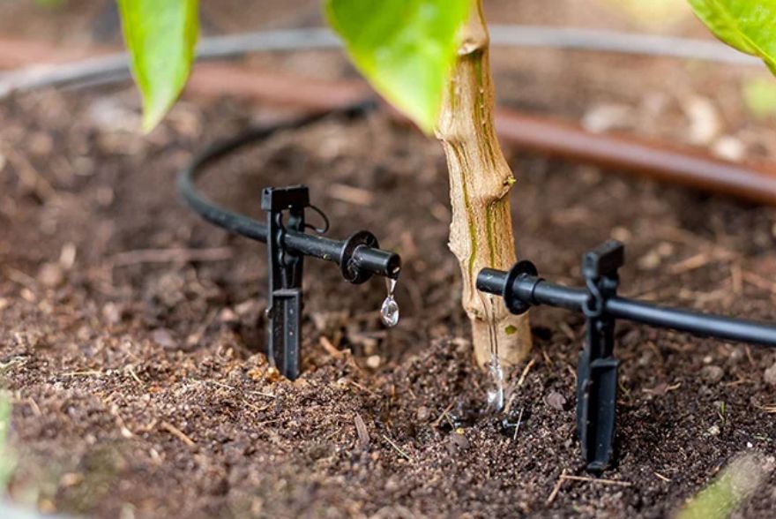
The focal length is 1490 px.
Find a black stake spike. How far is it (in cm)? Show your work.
Position in the image: (598, 357)
Edges: (594, 470), (603, 244)
Apparent size = √((603 - 594)² + (470 - 244)²) = 226 px
Physical size ≈ 6.6 cm
Depth = focal length × physical size / apparent size = 1490 × 6.6 / 226 = 43.5 cm
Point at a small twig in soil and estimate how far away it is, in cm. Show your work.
Position in the image: (171, 256)
Edges: (110, 259), (233, 252)
Apparent size = √((233 - 110)² + (259 - 252)²) = 123 px
Physical size ≈ 5.1 cm
Depth = focal length × physical size / apparent size = 1490 × 5.1 / 123 = 61.8 cm
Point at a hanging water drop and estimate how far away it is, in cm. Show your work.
Position in the image: (390, 305)
Edges: (389, 327), (390, 278)
Apparent size = √((390 - 389)² + (327 - 278)²) = 49 px
Physical size ≈ 1.6 cm
Depth = focal length × physical size / apparent size = 1490 × 1.6 / 49 = 48.7 cm
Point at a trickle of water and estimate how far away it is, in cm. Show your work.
Position in the image: (494, 360)
Edges: (489, 295), (497, 411)
Apparent size = √((497 - 489)² + (411 - 295)²) = 116 px
Physical size ≈ 3.8 cm
Depth = focal length × physical size / apparent size = 1490 × 3.8 / 116 = 48.8 cm
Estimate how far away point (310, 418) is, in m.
0.458
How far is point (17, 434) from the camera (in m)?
0.415
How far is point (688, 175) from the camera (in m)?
0.663
